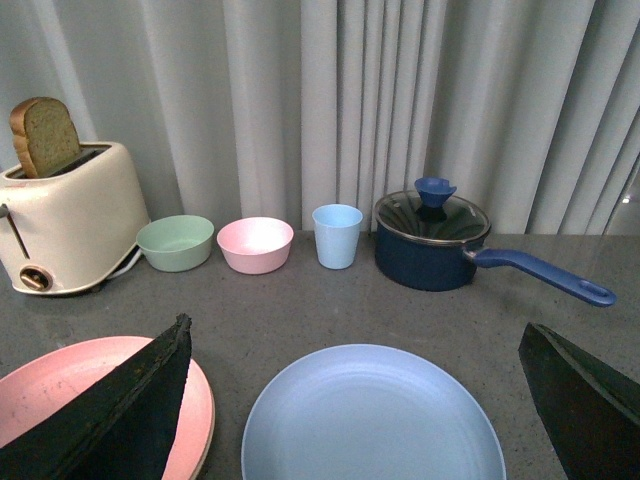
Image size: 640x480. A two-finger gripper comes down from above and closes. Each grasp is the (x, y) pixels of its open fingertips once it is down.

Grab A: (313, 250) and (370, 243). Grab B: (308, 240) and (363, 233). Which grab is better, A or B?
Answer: B

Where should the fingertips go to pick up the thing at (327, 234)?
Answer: [[308, 236], [364, 244]]

